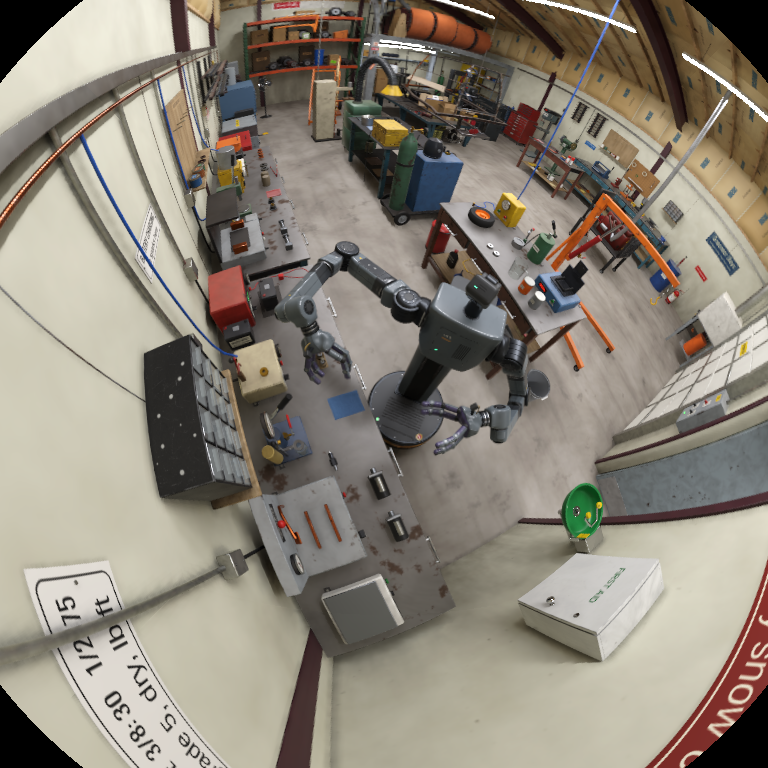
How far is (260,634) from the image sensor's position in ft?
2.008

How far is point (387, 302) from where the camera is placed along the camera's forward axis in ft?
3.668

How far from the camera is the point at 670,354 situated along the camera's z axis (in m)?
3.462

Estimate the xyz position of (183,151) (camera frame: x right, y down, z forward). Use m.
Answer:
(-1.268, -1.470, 1.129)

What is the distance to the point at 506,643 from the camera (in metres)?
0.768

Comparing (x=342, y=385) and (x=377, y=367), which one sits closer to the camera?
(x=342, y=385)

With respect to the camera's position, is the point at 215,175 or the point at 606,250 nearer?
the point at 215,175

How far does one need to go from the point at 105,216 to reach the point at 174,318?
1.730 ft

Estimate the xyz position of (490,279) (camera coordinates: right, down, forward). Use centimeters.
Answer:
(33.5, -32.9, 84.4)

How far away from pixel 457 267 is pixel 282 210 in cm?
184.1

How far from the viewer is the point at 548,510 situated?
7.396 ft

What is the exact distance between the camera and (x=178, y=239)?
42.47 inches

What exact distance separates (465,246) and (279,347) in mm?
1768

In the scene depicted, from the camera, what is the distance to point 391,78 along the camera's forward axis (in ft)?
7.698

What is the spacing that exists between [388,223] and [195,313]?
114.22 inches

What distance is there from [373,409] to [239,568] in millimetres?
1562

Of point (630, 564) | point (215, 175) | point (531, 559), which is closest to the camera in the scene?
point (630, 564)

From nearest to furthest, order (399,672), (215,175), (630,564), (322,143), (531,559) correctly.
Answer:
(630,564) < (399,672) < (531,559) < (215,175) < (322,143)

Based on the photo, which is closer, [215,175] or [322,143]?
[215,175]

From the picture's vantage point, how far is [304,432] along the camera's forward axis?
4.537 feet

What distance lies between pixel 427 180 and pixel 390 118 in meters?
1.952

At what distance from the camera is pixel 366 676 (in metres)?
0.841

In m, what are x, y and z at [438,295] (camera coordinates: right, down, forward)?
(0.200, -0.324, 1.032)
